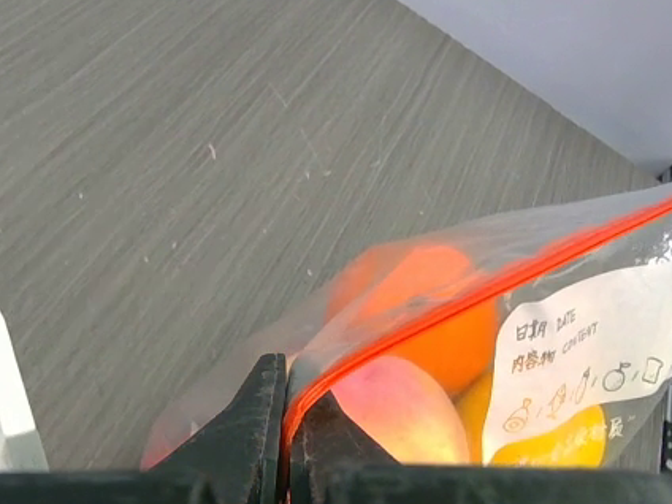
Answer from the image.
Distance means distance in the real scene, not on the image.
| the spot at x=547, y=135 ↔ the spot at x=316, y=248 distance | 32.7 cm |
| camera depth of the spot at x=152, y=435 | 31.2 cm |
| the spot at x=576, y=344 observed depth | 21.4 cm |
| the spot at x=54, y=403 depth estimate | 30.1 cm |
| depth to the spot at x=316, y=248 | 43.2 cm |
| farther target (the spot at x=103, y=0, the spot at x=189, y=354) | the spot at x=103, y=0 |
